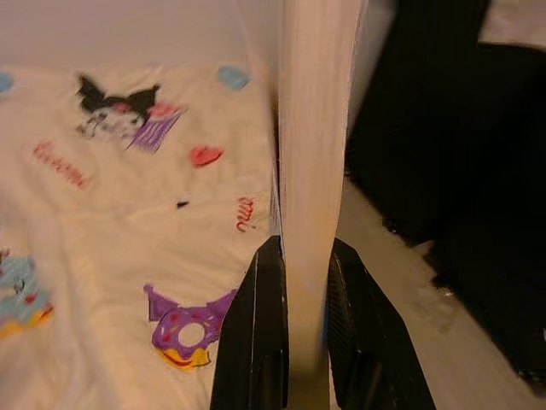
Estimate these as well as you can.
Camera distance of the flat white printed booklet @ (311, 171) in mm? A rough figure will do. Digits only. 76
Camera distance of the point at (296, 91) in mm? A rough figure will do. Digits only. 74
Camera distance of the point at (466, 54) in mm? A rough figure will do. Digits only. 921
